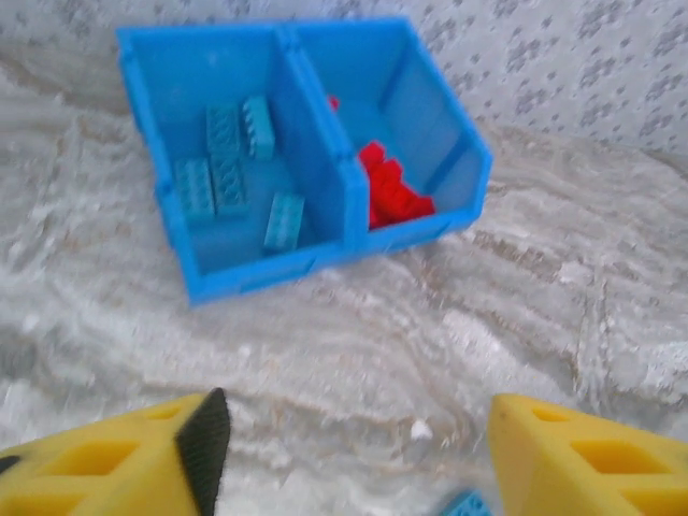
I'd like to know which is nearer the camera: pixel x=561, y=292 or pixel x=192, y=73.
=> pixel x=192, y=73
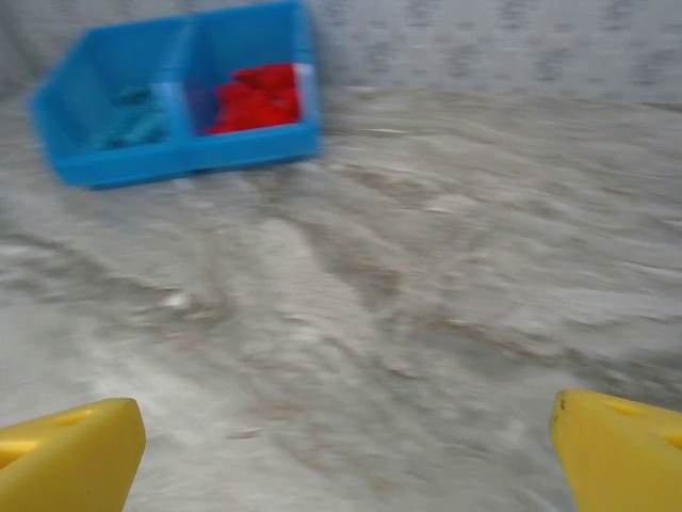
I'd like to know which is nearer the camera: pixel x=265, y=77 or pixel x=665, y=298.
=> pixel x=665, y=298
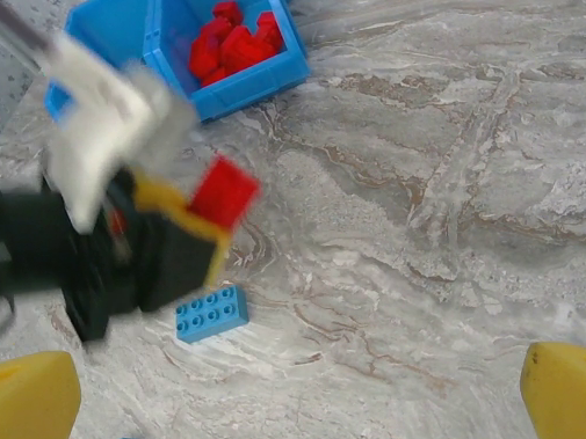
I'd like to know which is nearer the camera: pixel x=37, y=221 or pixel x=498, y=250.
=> pixel x=37, y=221
